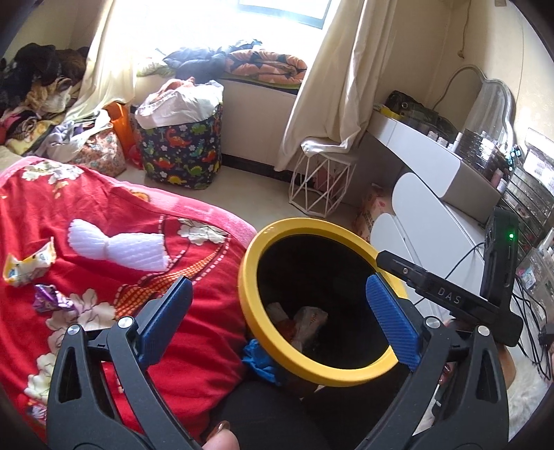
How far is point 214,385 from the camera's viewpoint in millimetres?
170

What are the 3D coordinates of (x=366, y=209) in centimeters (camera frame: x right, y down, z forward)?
(52.9, -6.3, 118.3)

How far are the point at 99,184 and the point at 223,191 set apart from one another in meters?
1.013

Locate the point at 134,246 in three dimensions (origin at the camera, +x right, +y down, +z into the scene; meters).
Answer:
(-0.160, 0.029, 0.201)

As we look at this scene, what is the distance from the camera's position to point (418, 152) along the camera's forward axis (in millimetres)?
627

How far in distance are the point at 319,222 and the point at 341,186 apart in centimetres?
100.4

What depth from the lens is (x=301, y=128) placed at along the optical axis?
117.3 cm

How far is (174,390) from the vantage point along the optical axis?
138mm

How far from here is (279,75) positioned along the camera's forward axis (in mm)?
1125

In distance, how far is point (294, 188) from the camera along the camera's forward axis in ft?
4.797

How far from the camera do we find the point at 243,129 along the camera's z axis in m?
1.356

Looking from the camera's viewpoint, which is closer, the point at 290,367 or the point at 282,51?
the point at 290,367

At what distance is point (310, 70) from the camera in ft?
3.118

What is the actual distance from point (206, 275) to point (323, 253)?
21.6 centimetres

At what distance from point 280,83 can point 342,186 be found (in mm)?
771

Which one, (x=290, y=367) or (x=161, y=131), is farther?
(x=161, y=131)

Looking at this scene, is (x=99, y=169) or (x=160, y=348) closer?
(x=160, y=348)
